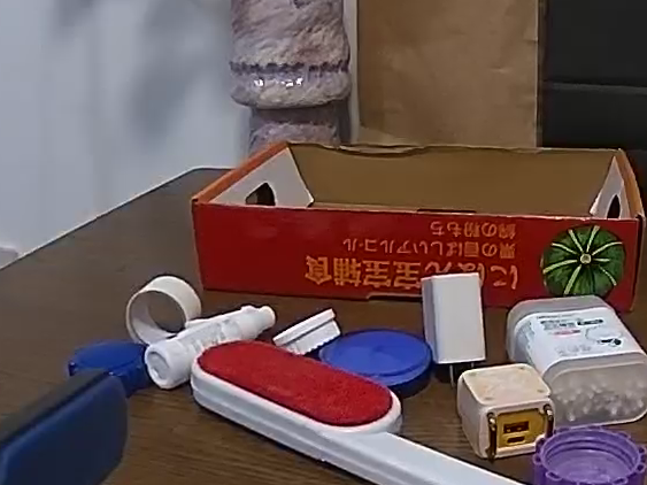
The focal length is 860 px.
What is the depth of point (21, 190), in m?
1.176
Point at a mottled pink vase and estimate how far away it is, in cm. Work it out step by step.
Pixel: (287, 64)
Edge pixels: (229, 61), (350, 55)
Apparent size = sqrt((350 - 229)^2 + (61 - 55)^2) = 121 px
Actual size: about 13.0 cm
Distance from the camera = focal length * actual size / apparent size = 860 * 13.0 / 121 = 92.4 cm
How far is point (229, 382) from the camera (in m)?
0.444
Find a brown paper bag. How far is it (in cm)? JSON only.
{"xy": [447, 17], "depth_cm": 89.2}
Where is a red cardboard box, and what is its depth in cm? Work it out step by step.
Pixel: (306, 220)
Edge pixels: (193, 215), (641, 230)
Apparent size = sqrt((641 - 193)^2 + (230 - 215)^2) = 448 px
Actual size: about 32.5 cm
Distance from the camera = focal length * actual size / apparent size = 860 * 32.5 / 448 = 62.4 cm
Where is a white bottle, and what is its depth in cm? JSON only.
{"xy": [166, 360], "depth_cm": 47.9}
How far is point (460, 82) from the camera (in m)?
0.891
